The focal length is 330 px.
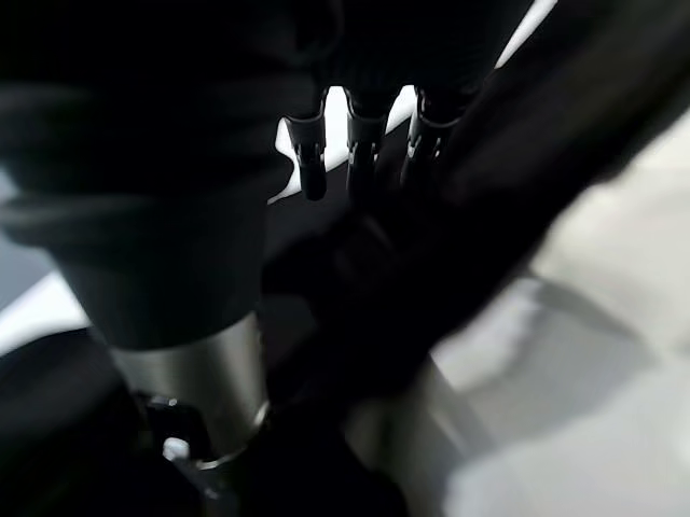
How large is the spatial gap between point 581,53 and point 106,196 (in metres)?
0.233

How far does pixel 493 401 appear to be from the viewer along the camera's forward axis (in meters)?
0.160

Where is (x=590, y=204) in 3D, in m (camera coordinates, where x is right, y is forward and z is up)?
(0.143, 0.183, 0.038)

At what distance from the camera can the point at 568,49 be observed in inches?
6.83

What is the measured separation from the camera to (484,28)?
63mm

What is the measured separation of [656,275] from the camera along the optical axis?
0.160m

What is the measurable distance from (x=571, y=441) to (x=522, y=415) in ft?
0.070

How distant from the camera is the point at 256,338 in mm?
86

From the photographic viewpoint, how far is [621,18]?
0.168 m

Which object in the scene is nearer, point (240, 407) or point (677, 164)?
point (240, 407)

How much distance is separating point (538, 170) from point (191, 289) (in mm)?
186

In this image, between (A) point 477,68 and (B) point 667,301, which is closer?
(A) point 477,68

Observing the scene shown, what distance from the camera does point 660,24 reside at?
0.167 metres

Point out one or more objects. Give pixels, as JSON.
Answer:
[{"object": "cloth", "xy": [432, 281]}]

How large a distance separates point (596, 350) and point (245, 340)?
16.7cm

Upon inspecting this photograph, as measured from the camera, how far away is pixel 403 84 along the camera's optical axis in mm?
76

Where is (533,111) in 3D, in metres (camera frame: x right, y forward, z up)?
(0.107, 0.177, 0.087)

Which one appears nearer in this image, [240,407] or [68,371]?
[240,407]
